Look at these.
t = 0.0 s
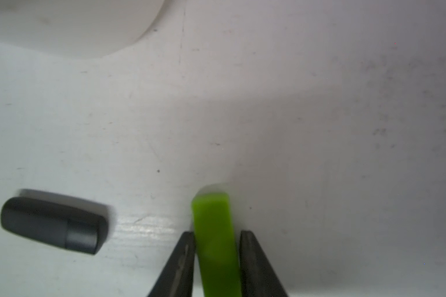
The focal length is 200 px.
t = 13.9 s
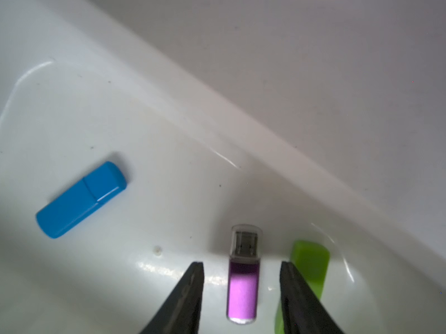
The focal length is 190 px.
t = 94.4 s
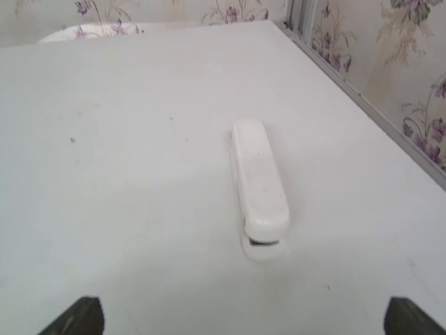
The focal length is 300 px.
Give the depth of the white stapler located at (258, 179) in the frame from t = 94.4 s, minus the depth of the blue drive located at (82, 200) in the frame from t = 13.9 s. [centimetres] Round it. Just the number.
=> 10
